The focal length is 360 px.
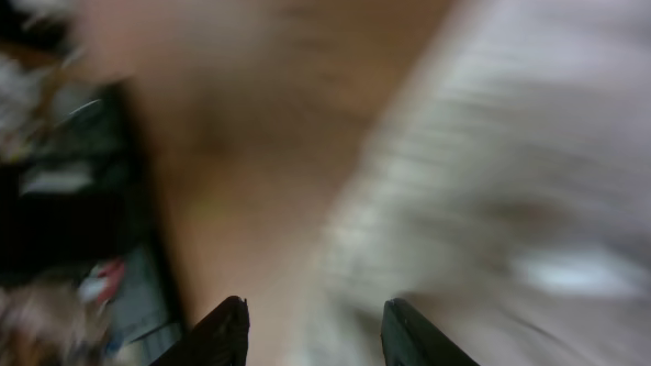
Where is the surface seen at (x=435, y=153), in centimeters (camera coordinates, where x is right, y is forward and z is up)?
(5.9, 19.5, 1.6)

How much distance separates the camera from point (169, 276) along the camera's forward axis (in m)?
0.291

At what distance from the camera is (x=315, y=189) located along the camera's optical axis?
0.765 feet

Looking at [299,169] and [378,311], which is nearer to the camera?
[378,311]

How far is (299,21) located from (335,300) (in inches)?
7.45

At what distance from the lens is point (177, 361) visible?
6.0 cm

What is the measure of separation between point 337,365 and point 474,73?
18.6 centimetres

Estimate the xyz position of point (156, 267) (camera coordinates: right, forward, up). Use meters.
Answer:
(-0.138, 0.284, -0.069)

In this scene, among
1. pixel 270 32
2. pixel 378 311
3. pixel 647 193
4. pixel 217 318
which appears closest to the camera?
pixel 217 318

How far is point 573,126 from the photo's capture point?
0.541 feet

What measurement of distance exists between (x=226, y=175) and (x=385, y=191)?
0.131 meters

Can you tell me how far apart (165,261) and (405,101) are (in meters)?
0.230

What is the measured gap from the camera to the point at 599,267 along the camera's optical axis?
0.157m

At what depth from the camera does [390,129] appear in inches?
8.25

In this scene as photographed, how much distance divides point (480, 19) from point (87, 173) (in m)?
0.340

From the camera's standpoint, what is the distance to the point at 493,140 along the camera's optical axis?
0.181 meters

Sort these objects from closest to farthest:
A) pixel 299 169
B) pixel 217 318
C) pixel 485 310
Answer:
pixel 217 318 < pixel 485 310 < pixel 299 169

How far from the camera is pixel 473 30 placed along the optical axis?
18.9cm

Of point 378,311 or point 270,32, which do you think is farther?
point 270,32

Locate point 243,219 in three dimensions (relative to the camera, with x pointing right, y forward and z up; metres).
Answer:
(-0.062, 0.264, -0.027)

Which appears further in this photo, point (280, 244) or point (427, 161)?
point (280, 244)

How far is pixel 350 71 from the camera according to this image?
22.5cm

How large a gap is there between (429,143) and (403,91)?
0.113 feet
